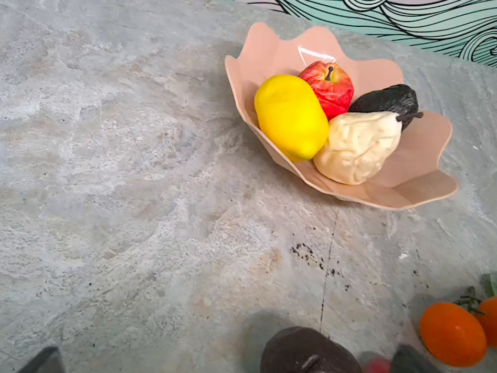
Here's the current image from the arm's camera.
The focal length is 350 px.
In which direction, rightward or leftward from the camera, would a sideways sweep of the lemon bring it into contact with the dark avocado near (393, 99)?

rightward

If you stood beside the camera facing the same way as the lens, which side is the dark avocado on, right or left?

right

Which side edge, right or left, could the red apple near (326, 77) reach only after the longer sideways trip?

left

